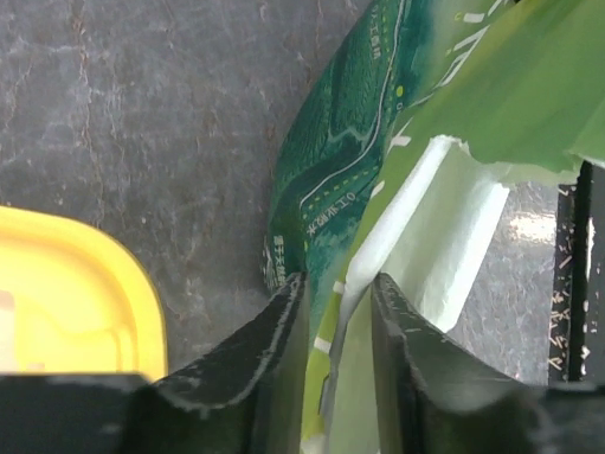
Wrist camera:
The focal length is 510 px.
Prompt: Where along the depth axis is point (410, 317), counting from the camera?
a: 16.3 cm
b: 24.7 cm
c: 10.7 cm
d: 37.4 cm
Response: c: 10.7 cm

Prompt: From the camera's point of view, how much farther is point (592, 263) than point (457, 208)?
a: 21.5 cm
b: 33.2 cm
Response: a: 21.5 cm

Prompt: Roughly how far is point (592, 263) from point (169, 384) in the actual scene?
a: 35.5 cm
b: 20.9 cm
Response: a: 35.5 cm

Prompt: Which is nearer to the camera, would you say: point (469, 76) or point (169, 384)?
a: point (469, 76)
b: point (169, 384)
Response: b: point (169, 384)

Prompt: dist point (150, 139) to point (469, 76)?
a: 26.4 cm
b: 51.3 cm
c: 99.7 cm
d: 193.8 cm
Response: a: 26.4 cm

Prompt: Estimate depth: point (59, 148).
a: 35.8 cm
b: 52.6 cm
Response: a: 35.8 cm

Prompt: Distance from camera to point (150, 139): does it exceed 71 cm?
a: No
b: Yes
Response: a: No

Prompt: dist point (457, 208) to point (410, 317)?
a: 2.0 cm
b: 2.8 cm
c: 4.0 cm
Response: c: 4.0 cm

